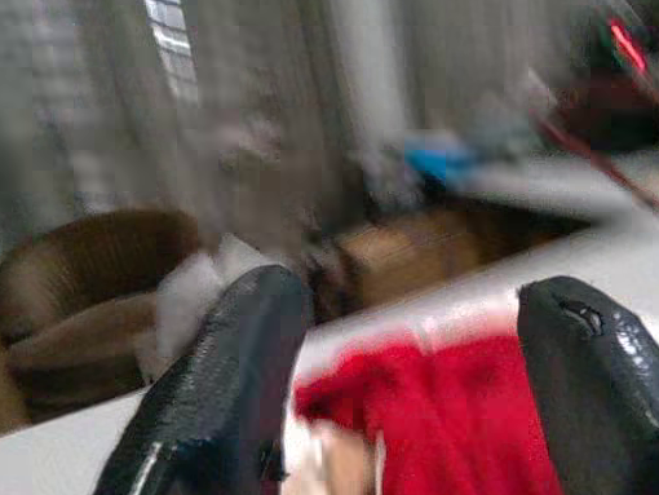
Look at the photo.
Operator: distance the point at [657, 352] and the point at [370, 480]
In centimetres, please. No need to be exact. Just the number.
Robot: 27
Operator: How far is the point at [438, 438] from me, looking through this camera, in centimetres? No need to be exact. Just the number.
Robot: 32
Operator: In the actual world, the point at [622, 383] is how far from the point at [461, 445], in centimetres? No need to be exact. Just the number.
Robot: 29
Operator: How do the point at [370, 480] and the point at [551, 331] compare, which is closer to the camera?
Robot: point at [551, 331]
Operator: Could you tell me how far apart the point at [551, 331] and the point at [438, 438] really are, in centimetres? No need to be exact. Just the number.
Robot: 26
Operator: Which is at a greater distance from the camera, the point at [622, 383] or the point at [322, 480]?
Robot: point at [322, 480]
Operator: For this image, determine the depth of the point at [461, 445]. In centimetres, please. No need to be exact. Just the number.
Robot: 32
Operator: Tell me the distance from the viewpoint to the point at [657, 352]. In centimetres, please. No need to be exact. Just the number.
Robot: 7
